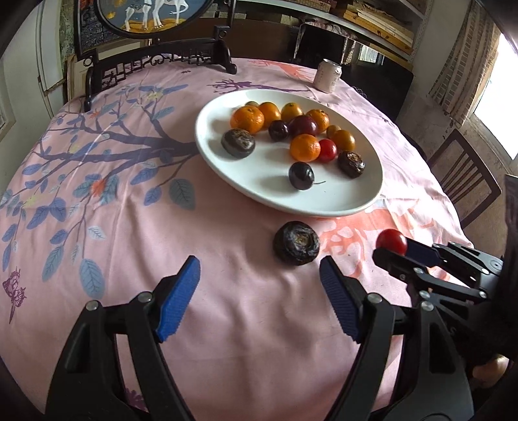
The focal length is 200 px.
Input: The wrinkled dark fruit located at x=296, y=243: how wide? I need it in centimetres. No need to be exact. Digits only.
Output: 4
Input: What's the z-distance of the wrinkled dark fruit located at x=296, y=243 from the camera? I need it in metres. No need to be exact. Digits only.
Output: 0.16
